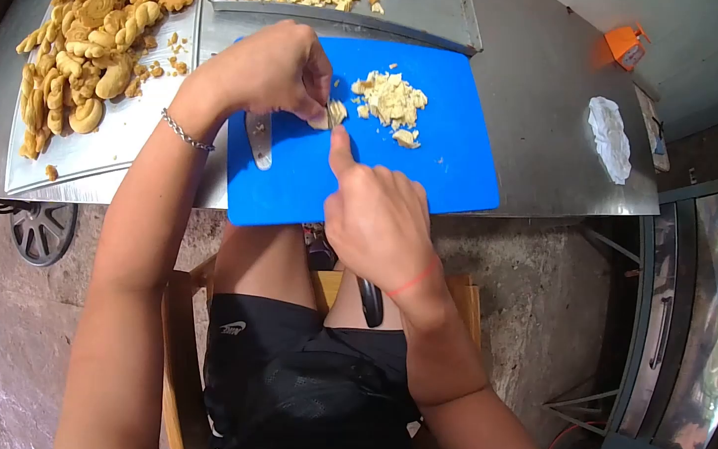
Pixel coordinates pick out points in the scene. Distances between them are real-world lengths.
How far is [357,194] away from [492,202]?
23.1 cm

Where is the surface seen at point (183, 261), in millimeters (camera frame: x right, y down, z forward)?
(-618, 142, 950)

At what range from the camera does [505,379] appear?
1342 mm

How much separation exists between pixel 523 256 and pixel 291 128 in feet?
4.76

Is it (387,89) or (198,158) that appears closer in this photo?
(198,158)

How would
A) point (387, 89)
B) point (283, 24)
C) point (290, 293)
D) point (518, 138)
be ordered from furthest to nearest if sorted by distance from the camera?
point (290, 293), point (518, 138), point (387, 89), point (283, 24)

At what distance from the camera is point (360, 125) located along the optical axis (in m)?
0.34

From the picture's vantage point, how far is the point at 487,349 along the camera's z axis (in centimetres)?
132.0

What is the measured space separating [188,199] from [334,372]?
0.31 metres

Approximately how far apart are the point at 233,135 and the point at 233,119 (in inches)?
0.78

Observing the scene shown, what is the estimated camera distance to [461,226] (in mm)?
1293

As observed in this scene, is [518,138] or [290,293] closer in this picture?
[518,138]

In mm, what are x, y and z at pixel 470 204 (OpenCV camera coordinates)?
(145, -24, 375)

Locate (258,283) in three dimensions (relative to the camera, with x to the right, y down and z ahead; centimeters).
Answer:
(-16.1, 9.8, 47.1)

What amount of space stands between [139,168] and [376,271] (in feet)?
0.74

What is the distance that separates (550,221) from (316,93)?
162.3 cm

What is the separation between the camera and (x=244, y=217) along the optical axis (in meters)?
0.30

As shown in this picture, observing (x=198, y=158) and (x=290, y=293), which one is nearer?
(x=198, y=158)

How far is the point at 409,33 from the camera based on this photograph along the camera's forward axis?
371mm

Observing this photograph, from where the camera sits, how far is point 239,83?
208 mm

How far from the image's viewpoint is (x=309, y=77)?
286mm

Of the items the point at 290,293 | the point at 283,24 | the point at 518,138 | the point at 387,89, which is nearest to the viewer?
the point at 283,24

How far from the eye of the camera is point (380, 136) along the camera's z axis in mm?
349
